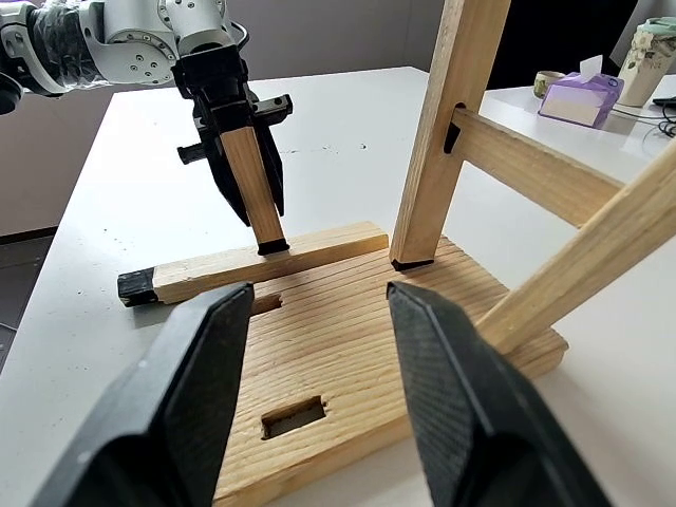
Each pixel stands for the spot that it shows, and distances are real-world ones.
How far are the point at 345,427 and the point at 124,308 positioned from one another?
0.205 meters

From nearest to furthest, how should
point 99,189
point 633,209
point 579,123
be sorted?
point 633,209, point 99,189, point 579,123

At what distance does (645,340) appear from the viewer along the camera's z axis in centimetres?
23.4

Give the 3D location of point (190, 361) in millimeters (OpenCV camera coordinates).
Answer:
(-28, 18, 63)

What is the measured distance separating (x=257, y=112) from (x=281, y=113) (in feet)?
0.072

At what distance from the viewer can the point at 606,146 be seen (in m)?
0.490

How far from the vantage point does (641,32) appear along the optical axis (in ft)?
1.878

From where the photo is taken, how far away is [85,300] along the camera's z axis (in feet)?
0.875

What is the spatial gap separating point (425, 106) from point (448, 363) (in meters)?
0.196

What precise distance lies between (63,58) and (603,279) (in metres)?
0.403

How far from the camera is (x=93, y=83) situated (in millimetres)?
283

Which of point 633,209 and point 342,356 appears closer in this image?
point 633,209

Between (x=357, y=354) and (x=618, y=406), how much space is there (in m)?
0.168

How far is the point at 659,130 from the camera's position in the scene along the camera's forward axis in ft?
1.764

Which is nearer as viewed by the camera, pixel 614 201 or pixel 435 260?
pixel 614 201

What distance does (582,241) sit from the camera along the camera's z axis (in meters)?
0.137

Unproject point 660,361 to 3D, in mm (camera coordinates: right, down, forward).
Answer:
(230, 63, 221)

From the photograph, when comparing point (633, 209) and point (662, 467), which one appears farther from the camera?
point (662, 467)

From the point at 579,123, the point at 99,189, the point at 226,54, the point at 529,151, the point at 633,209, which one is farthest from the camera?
the point at 579,123

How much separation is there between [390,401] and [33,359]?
0.251m

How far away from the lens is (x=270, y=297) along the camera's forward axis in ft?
0.777

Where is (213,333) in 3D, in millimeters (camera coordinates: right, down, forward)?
(-27, 14, 73)

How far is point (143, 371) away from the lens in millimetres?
60
